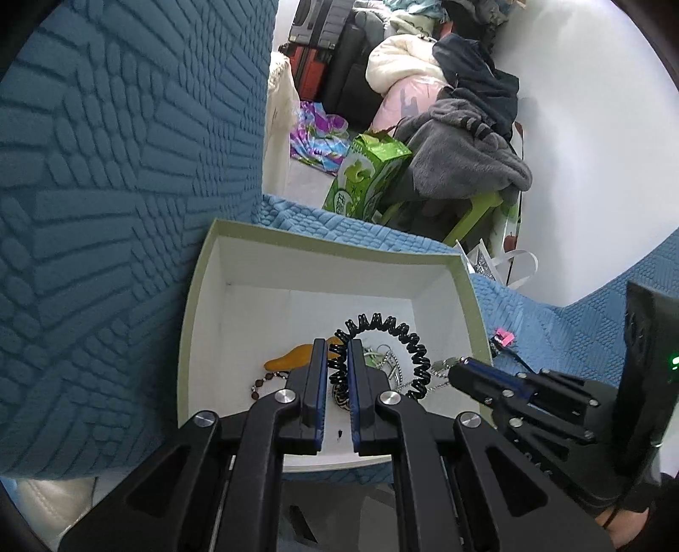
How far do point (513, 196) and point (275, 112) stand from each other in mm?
642

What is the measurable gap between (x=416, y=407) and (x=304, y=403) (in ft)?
0.118

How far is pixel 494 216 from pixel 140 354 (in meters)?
0.967

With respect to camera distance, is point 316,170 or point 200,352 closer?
point 200,352

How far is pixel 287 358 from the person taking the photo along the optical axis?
24.0 cm

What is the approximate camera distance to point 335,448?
22.0 cm

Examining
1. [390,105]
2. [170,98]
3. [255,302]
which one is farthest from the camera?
[390,105]

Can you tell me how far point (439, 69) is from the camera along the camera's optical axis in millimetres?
650

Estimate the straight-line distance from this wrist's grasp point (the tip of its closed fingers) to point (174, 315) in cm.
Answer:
11.8

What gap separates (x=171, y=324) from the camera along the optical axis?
15.4 centimetres

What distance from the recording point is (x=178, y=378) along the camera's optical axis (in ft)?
0.409

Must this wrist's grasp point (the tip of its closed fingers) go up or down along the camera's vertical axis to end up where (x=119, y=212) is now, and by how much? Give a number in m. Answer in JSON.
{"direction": "up", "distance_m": 0.064}

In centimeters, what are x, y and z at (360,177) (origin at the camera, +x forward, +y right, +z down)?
(69.1, 7.0, -28.8)

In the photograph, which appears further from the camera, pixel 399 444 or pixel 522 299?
pixel 522 299

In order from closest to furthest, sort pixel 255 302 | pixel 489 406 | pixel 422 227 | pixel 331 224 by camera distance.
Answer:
pixel 489 406 < pixel 255 302 < pixel 331 224 < pixel 422 227

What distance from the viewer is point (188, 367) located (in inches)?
5.43

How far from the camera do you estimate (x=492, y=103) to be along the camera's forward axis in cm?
57.9

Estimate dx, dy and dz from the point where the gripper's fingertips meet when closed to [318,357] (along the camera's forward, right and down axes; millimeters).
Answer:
(-27, -7, -3)

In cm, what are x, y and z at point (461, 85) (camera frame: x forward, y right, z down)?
(60.7, 41.5, -64.4)

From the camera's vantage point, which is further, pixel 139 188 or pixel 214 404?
pixel 214 404

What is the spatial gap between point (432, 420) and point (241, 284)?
0.250 m

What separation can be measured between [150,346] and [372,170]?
2.161ft

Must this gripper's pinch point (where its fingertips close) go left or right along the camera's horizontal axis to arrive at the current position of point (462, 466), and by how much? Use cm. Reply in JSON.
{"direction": "right", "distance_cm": 3.6}

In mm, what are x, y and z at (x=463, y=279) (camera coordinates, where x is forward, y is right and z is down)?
(244, 131, 0)

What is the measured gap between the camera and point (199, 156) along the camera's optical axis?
14.3 centimetres

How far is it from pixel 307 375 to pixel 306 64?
1.468 m

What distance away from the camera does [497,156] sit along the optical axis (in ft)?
1.720
